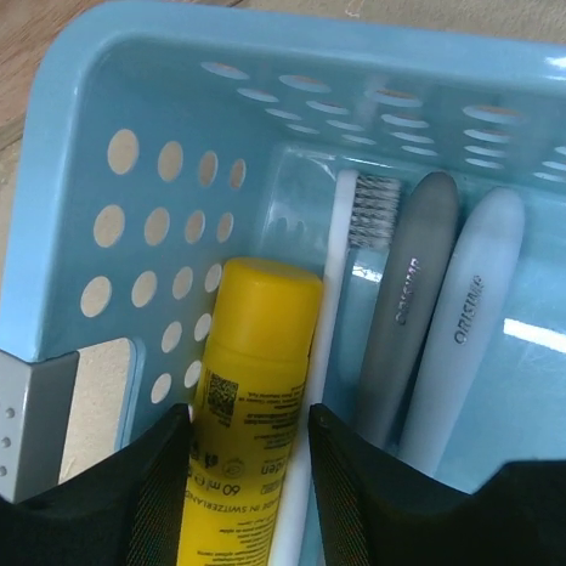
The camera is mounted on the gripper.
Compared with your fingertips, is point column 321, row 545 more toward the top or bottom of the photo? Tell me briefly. Point column 321, row 545 is nearer the bottom of the photo than the fingertips.
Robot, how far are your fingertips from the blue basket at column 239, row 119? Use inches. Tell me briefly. The blue basket at column 239, row 119 lies roughly 3.0 inches from the fingertips.
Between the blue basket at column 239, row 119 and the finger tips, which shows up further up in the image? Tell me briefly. The blue basket at column 239, row 119 is further up in the image.
